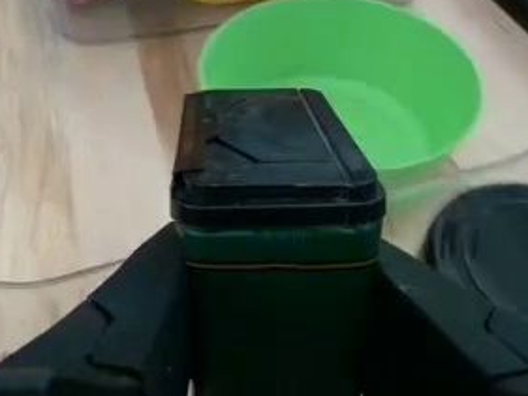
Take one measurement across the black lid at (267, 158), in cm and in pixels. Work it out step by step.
True span ≈ 2.9 cm
Edge pixels: (175, 158), (365, 158)
Span in pixels = 365 − 175 = 190 px
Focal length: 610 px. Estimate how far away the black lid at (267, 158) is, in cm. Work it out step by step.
Distance = focal length × true span ÷ span in pixels = 610 × 2.9 ÷ 190 = 9.3 cm
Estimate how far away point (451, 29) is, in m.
0.36
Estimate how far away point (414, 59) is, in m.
0.29
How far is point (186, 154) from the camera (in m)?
0.09
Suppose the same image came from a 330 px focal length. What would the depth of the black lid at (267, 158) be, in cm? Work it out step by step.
Distance = focal length × true span ÷ span in pixels = 330 × 2.9 ÷ 190 = 5.0 cm
